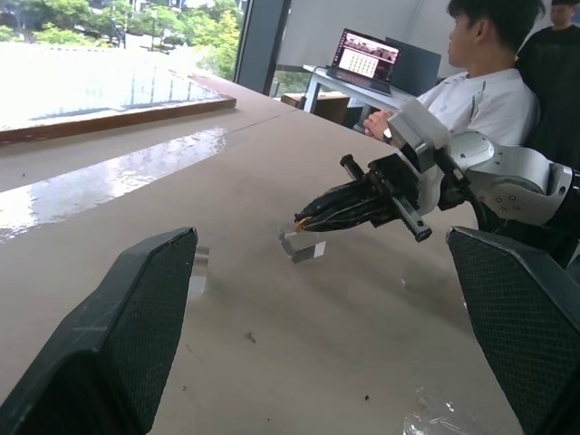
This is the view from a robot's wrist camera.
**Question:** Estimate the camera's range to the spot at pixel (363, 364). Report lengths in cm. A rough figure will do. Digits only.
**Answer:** 22

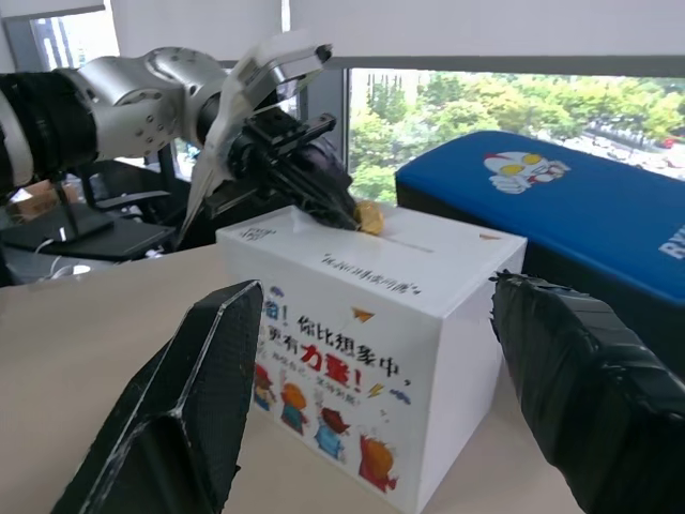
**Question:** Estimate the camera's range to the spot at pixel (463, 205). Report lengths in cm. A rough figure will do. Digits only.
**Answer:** 42

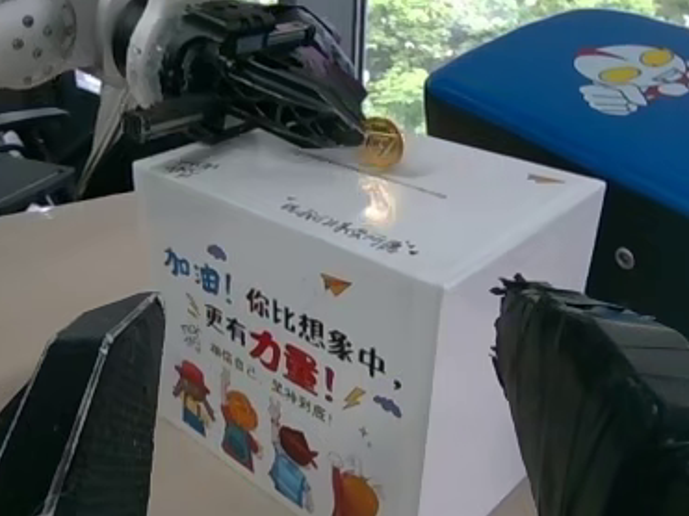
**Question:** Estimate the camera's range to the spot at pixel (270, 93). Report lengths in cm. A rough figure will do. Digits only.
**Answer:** 32

